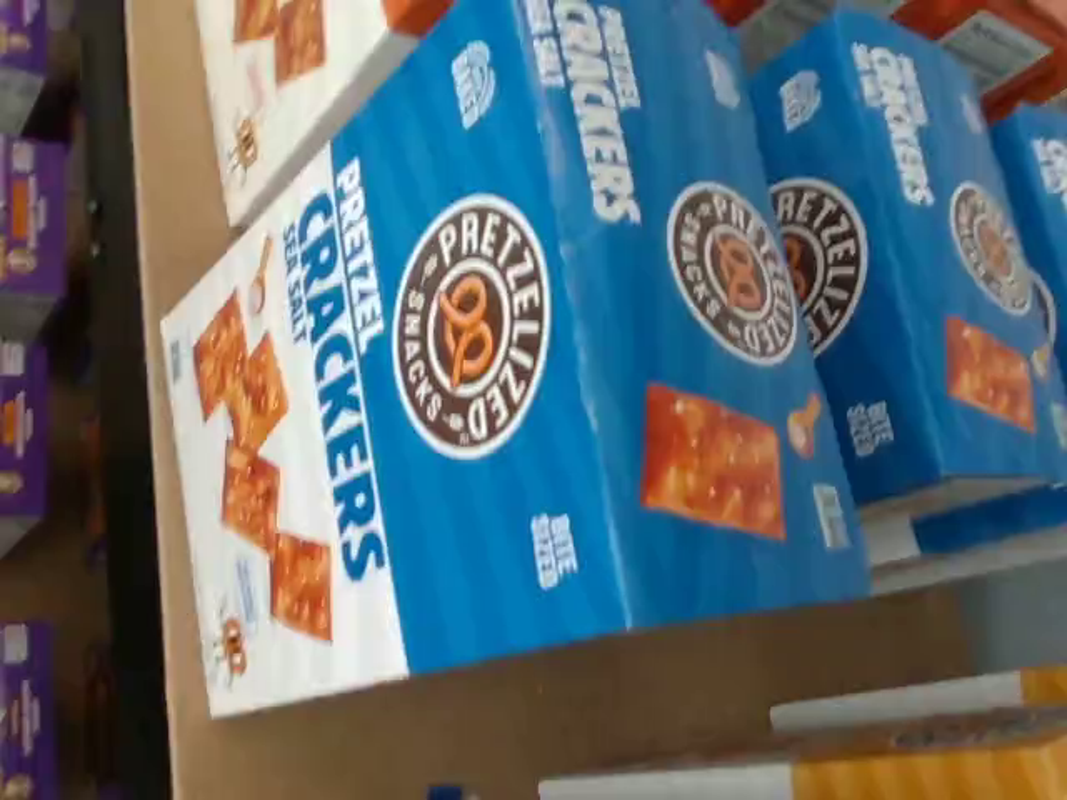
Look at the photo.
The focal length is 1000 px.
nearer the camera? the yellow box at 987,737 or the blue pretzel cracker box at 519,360 The blue pretzel cracker box is the nearer one.
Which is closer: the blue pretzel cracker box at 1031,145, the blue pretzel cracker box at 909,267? The closer one is the blue pretzel cracker box at 909,267.
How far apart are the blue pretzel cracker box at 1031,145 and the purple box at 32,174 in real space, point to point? About 30.1 inches apart.
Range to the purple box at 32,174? Around 32.3 inches.
